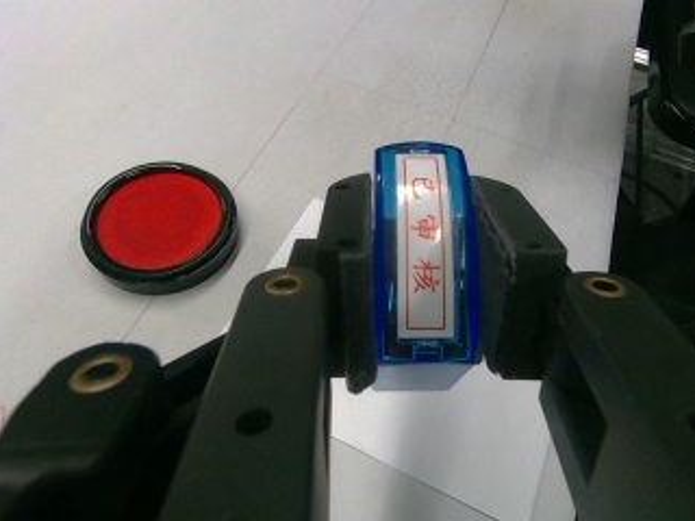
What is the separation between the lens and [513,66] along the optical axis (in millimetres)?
322

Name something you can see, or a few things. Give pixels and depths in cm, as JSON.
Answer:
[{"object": "blue stamp", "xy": [424, 255], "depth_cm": 9.3}]

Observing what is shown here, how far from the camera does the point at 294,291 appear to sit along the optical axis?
78mm

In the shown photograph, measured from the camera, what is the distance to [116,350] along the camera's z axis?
0.224 ft

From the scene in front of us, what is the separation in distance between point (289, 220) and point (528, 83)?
0.641ft

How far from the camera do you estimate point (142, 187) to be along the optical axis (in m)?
0.24

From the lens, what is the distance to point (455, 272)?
0.305 ft

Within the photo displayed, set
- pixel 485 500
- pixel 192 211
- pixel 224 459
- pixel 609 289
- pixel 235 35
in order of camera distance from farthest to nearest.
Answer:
pixel 235 35
pixel 192 211
pixel 485 500
pixel 609 289
pixel 224 459

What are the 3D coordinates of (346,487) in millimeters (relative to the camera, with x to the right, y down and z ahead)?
(0, 88, 182)

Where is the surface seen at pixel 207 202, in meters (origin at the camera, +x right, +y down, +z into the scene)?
(-0.067, -0.028, 0.234)

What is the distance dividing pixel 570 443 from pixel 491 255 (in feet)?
0.12

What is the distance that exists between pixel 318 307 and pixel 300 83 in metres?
0.26

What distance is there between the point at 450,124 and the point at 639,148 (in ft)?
3.31

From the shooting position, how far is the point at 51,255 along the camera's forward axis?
23.0 centimetres

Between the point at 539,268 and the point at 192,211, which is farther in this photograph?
the point at 192,211

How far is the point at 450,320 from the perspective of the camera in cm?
9.2

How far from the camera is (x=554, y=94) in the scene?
0.31 m

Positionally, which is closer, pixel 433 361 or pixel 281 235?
pixel 433 361
